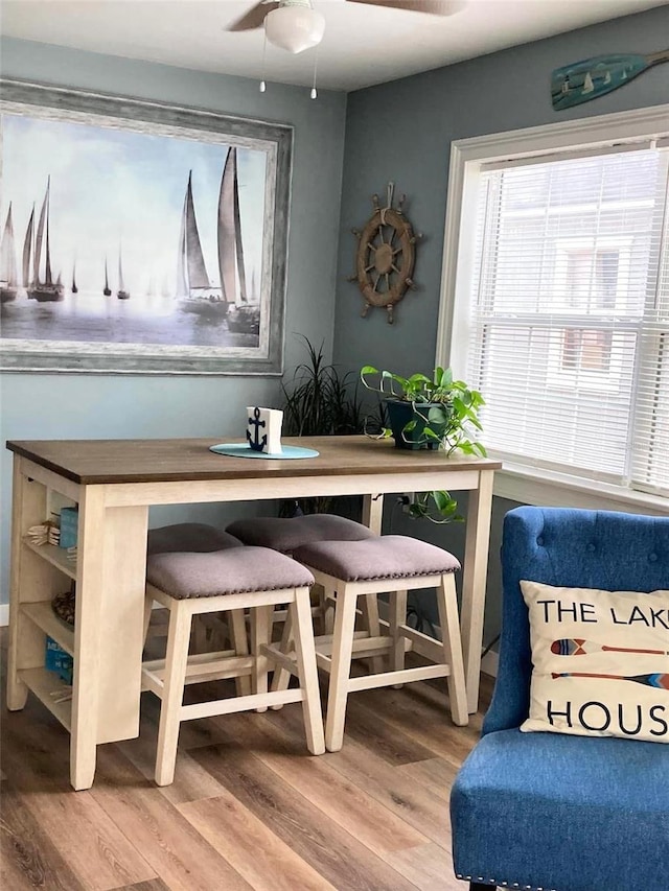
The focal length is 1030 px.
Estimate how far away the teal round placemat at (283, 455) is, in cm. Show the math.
Edges: (209, 449), (319, 453)
Actual span ≈ 35.8 cm
Apparent span = √((319 − 209)² + (453 − 449)²) = 110 px
Depth = focal length × actual span ÷ apparent span = 1030 × 35.8 ÷ 110 = 335.2 cm
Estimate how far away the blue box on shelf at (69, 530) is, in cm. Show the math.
Edges: (68, 506), (68, 549)
Actual span ≈ 12.8 cm
Apparent span = 549 − 506 = 43 px
Depth = focal length × actual span ÷ apparent span = 1030 × 12.8 ÷ 43 = 306.6 cm
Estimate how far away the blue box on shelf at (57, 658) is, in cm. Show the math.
Edges: (47, 637), (71, 684)
Actual span ≈ 16.8 cm
Apparent span = √((71 − 47)² + (684 − 637)²) = 53 px
Depth = focal length × actual span ÷ apparent span = 1030 × 16.8 ÷ 53 = 326.5 cm
